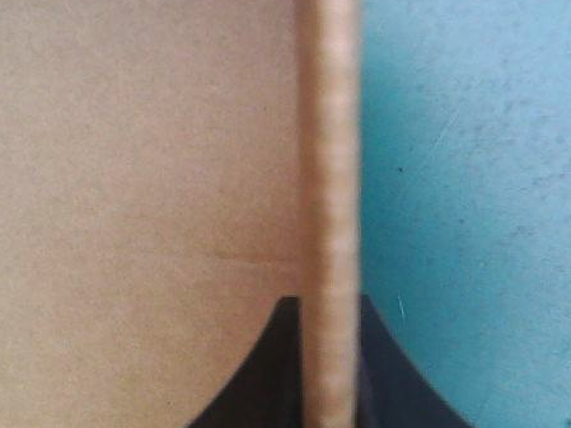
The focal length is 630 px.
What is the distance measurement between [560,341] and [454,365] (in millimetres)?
41

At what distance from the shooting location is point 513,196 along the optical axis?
0.787 ft

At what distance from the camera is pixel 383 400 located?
84 millimetres

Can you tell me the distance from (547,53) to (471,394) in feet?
0.443

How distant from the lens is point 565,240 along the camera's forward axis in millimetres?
237

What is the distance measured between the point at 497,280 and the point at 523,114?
0.065 metres

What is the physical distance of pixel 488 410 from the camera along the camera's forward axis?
24.7cm

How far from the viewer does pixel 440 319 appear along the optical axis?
250mm

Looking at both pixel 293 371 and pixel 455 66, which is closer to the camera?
pixel 293 371

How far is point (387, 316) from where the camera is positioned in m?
0.255

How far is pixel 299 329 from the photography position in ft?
0.342

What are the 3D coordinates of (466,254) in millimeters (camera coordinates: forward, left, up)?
(246, -71, -16)

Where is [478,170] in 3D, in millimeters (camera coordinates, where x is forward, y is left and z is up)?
(242, -75, 17)

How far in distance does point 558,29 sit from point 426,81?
52 mm

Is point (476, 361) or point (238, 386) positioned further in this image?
point (476, 361)

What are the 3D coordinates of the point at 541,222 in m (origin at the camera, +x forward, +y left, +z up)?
(0.238, -0.098, -0.003)

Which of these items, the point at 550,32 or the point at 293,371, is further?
the point at 550,32

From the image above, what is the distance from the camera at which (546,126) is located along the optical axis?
0.235 metres

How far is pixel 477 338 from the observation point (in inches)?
9.72

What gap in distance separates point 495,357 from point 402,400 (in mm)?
178

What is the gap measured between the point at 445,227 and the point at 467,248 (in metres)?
0.011
